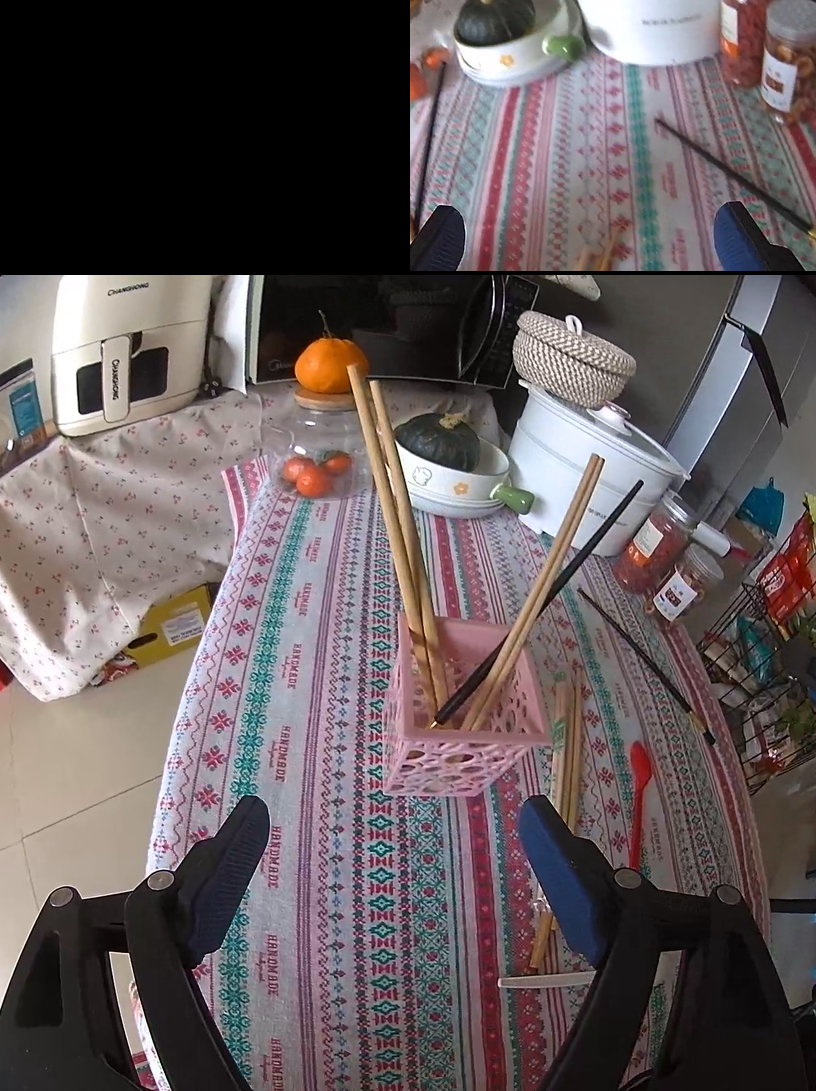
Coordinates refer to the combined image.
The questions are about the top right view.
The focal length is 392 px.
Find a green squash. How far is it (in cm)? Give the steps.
Location: (506, 28)
Endpoints: (454, 28), (532, 1)
Apparent size = sqrt((532 - 454)**2 + (28 - 1)**2) = 83 px
Physical size ~ 10.7 cm
Depth = focal length * physical size / apparent size = 392 * 10.7 / 83 = 50.5 cm
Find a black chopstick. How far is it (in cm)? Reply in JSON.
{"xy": [751, 188], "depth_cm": 32.5}
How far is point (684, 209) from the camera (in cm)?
33.2
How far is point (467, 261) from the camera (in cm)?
32.9
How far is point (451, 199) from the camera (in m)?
0.385
